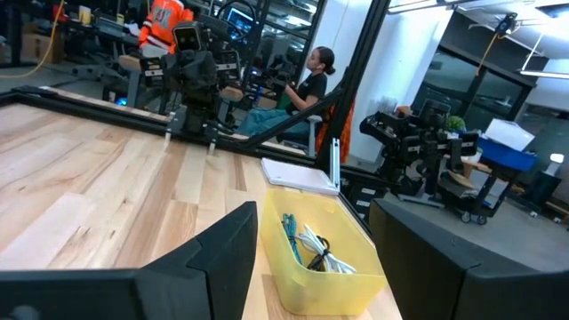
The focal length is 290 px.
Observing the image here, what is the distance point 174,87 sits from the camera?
1.703 ft

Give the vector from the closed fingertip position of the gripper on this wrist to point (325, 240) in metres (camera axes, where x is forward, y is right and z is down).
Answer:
(0.349, 0.051, 0.105)

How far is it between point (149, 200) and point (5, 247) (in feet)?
0.560

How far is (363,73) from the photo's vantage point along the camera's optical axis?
0.774m

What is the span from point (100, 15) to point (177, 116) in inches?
162.88

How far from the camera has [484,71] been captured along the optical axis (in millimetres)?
4311

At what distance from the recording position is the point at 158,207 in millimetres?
425

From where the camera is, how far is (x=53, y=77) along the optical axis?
345.8 centimetres

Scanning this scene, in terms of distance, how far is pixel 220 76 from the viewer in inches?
22.21

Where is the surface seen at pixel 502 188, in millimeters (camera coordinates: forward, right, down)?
(3408, 2576, 312)

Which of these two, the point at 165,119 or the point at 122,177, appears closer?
the point at 122,177

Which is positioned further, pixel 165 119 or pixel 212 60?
pixel 165 119

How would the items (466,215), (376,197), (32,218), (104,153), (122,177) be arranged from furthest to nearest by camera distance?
(466,215) > (376,197) > (104,153) > (122,177) > (32,218)

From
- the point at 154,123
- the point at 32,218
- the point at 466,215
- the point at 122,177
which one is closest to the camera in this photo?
the point at 32,218

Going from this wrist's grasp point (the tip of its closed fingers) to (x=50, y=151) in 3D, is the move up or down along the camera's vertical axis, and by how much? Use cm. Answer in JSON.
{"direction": "up", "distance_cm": 3.8}

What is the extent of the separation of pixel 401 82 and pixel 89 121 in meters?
4.208

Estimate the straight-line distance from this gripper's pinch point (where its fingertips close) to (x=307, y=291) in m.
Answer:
0.232

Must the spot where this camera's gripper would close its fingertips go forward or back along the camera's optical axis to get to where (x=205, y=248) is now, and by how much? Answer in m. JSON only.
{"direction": "back", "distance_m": 0.042}

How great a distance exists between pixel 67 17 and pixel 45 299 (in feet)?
15.894

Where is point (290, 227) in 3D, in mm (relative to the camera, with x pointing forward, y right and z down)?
(420, 4, 94)

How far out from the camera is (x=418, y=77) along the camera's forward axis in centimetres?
409.4

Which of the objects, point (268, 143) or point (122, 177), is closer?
point (122, 177)

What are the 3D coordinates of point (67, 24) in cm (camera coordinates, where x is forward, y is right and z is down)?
(359.5, -277.9, -174.7)

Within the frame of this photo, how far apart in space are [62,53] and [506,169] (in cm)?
594.3

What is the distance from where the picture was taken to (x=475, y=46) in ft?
13.892

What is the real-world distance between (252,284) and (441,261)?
0.312 metres

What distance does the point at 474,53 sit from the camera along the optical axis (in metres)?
4.261
